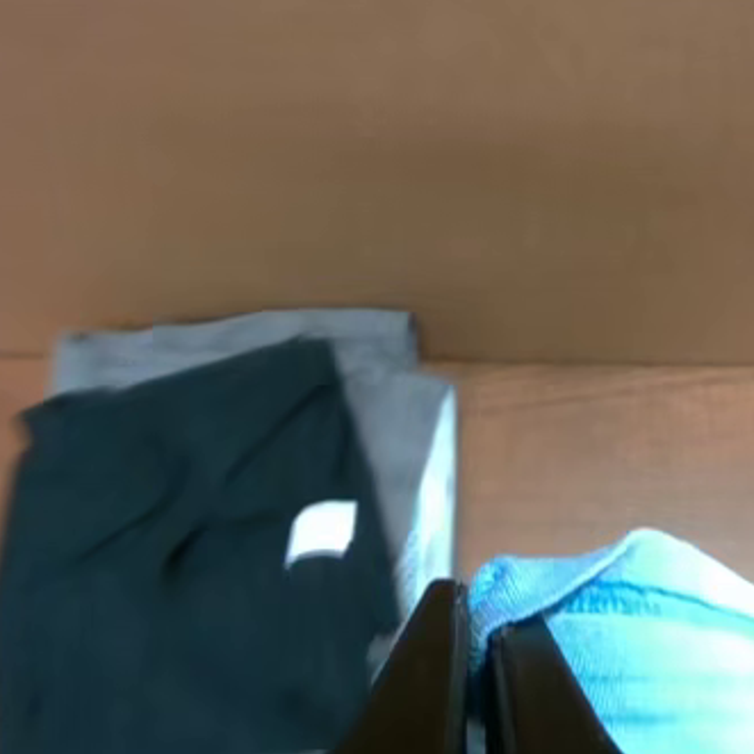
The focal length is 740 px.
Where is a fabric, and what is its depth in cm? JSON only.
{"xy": [178, 643], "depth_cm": 38.4}
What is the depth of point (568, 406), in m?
0.549
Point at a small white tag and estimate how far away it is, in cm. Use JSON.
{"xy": [322, 536], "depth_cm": 39.8}
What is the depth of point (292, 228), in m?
0.439
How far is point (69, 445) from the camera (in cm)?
43.3
